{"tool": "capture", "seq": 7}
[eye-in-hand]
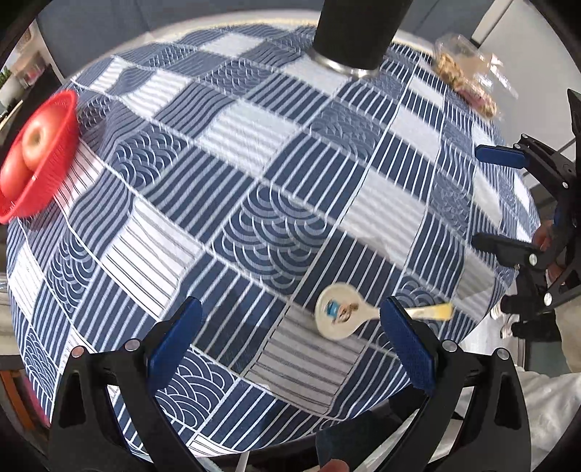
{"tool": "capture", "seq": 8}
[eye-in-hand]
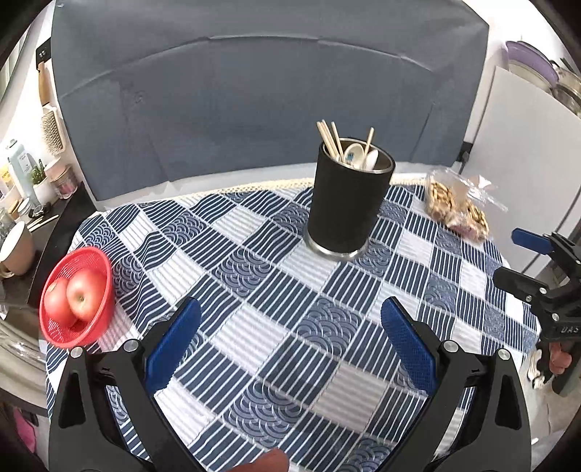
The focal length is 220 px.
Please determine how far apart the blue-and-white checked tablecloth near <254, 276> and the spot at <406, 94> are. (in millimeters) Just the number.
561
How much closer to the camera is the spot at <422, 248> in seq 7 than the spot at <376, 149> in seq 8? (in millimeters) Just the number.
108
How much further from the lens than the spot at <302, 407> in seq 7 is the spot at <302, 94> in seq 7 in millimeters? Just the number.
82
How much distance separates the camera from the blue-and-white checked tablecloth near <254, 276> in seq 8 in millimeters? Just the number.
327
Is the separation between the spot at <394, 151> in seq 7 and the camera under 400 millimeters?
yep
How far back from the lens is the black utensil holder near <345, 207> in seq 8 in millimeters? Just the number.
287
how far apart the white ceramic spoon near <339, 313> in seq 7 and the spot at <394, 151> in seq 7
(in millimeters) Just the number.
180
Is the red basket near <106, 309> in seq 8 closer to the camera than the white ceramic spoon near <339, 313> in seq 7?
nope
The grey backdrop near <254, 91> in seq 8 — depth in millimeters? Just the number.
378
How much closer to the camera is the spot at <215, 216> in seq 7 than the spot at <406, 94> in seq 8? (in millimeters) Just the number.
262
